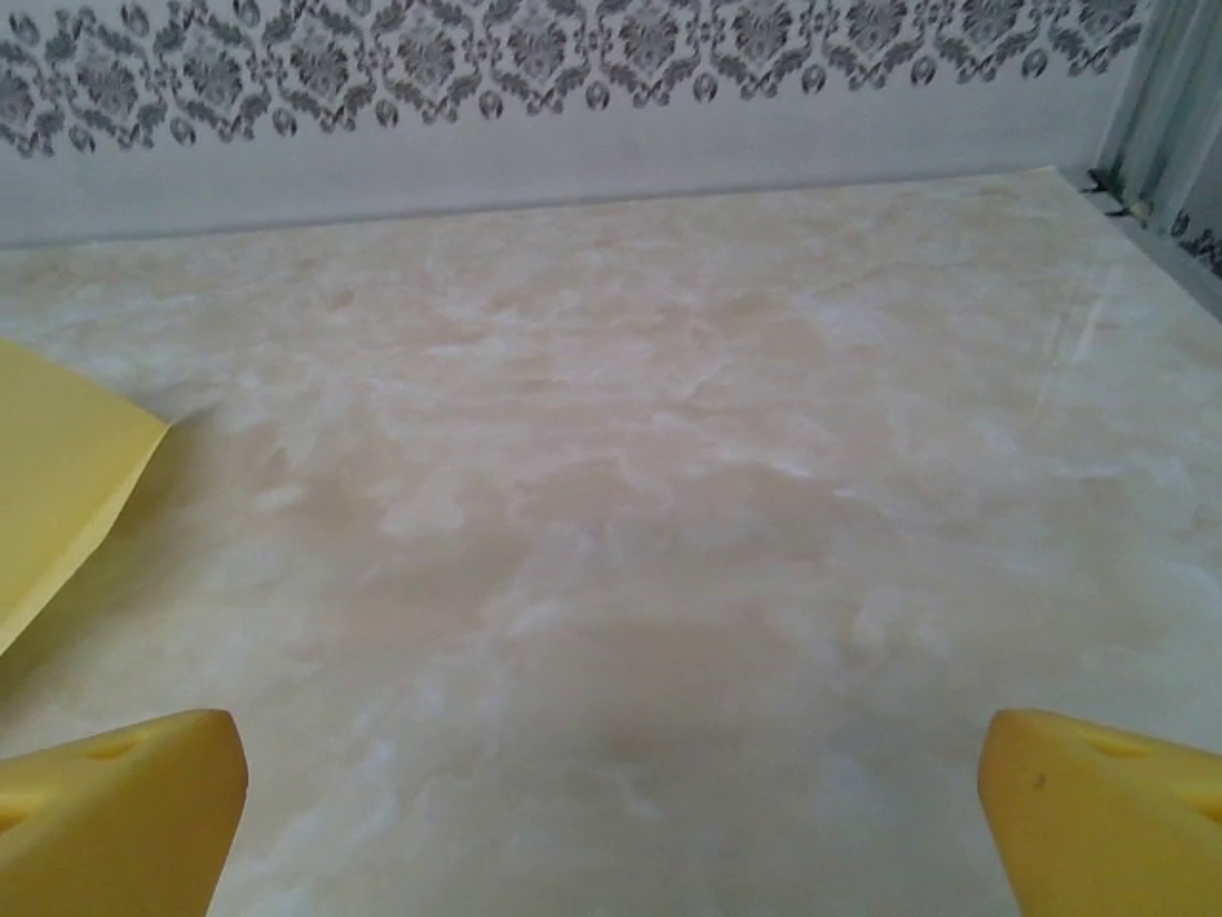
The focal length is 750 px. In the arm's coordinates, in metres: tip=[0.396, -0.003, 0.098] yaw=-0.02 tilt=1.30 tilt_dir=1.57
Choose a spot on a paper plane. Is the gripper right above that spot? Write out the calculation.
Paper plane: pixel (58, 478)
Going straight down, the gripper lands: below the image
Error right in the image ≈ -0.191 m
Error up in the image ≈ 0.139 m
Image right, in the arm's axes = (cos(yaw), sin(yaw)) = (cos(-0.02), sin(-0.02)) = (1.000, -0.020)
Image up, in the arm's axes = (-sin(yaw), cos(yaw)) = (0.020, 1.000)
Move = error right × image right + error up × image up = -0.191 × (1.000, -0.020) + 0.139 × (0.020, 1.000) = (-0.188, 0.143) m
Target = tip + move = (0.396, -0.003) + (-0.188, 0.143) = (0.208, 0.140) m
Distance to move = √((-0.188)² + 0.143²) = 0.236 m
Lined up (within 0.02 m)? 0.236 ≥ 0.02, so no
